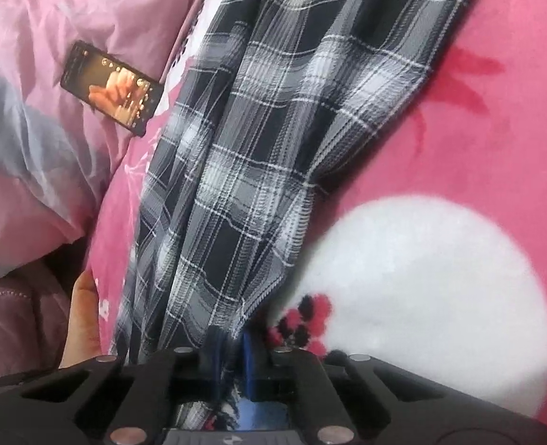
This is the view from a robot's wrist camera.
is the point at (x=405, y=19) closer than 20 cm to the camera Yes
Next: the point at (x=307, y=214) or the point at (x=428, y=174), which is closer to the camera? The point at (x=428, y=174)
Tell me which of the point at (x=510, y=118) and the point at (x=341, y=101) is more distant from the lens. The point at (x=341, y=101)
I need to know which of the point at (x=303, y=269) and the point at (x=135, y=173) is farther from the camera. The point at (x=135, y=173)
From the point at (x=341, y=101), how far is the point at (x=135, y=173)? 30.6 cm
